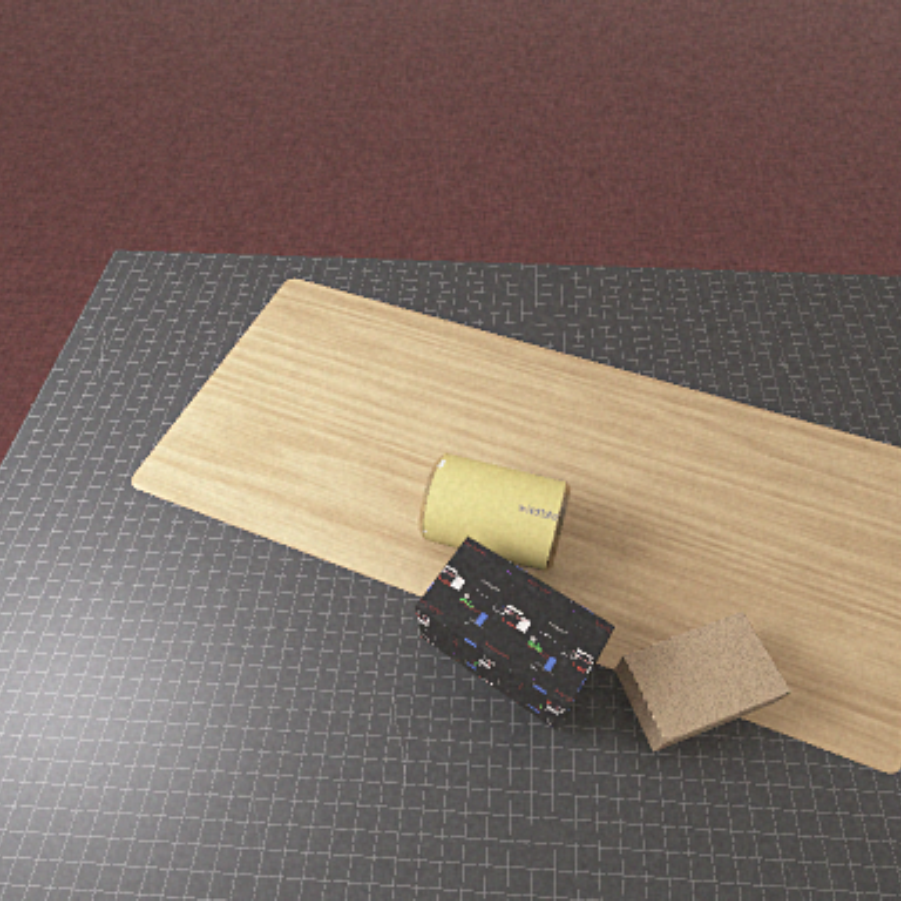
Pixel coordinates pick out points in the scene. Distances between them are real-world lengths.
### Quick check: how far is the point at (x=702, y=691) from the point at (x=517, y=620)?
140 mm

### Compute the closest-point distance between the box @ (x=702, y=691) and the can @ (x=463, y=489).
84 mm

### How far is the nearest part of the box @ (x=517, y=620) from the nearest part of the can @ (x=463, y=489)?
7 mm

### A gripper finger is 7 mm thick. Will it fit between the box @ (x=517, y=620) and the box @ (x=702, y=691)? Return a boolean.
true

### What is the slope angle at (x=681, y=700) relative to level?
0°

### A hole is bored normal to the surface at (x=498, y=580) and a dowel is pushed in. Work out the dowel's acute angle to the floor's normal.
0°

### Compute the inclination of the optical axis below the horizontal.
56°

